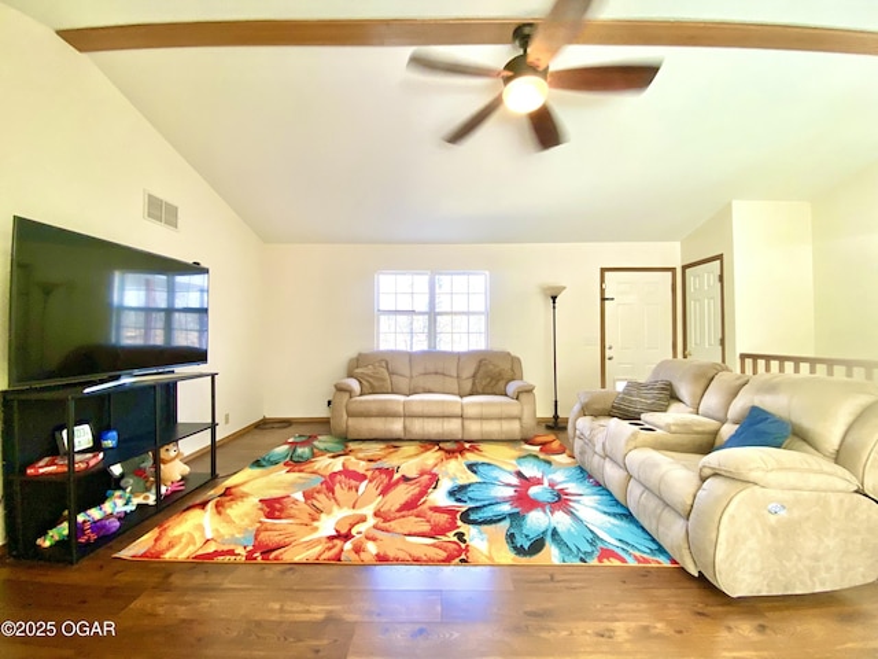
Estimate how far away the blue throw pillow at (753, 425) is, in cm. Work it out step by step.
Edge pixels: (715, 448), (783, 446)
Real span ≈ 34.8 cm
Apparent span = √((783 - 715)² + (448 - 446)²) = 68 px
Focal length ≈ 360 px
Distance = focal length · real span / apparent span = 360 · 34.8 / 68 = 184.2 cm
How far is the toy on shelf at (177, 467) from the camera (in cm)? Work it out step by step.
Edge pixels: (170, 443), (170, 486)
Real span ≈ 30.1 cm
Apparent span = 486 - 443 = 43 px
Distance = focal length · real span / apparent span = 360 · 30.1 / 43 = 252.0 cm
